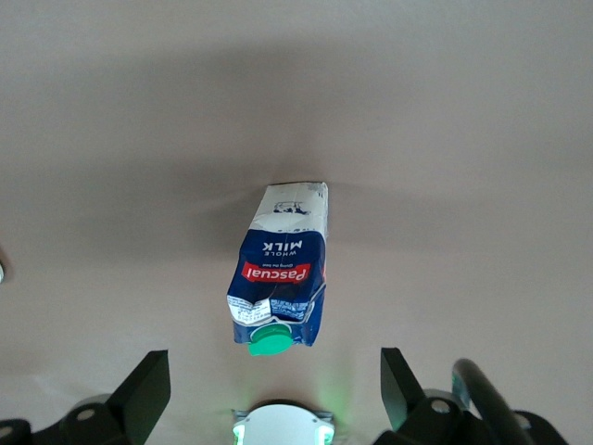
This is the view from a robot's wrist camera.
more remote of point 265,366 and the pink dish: can't see any pink dish
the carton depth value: 287 millimeters
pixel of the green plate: not in the image
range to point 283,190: 414 millimeters
